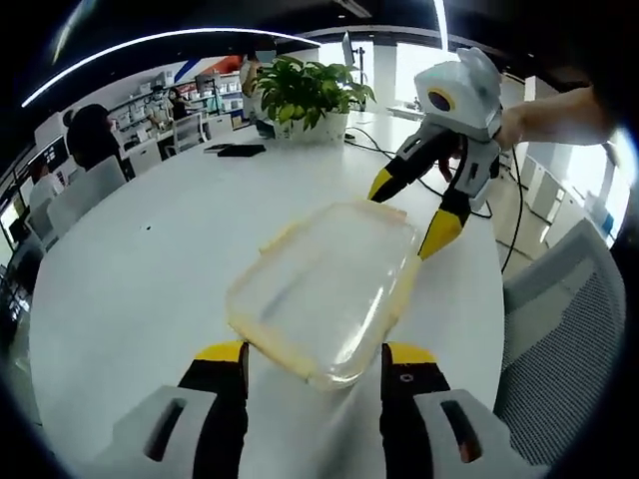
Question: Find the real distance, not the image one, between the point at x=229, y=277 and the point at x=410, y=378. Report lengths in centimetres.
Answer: 22.2 centimeters

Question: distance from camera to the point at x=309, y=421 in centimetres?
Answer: 12.5 centimeters

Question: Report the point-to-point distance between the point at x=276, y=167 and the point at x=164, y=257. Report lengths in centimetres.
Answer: 34.2 centimeters

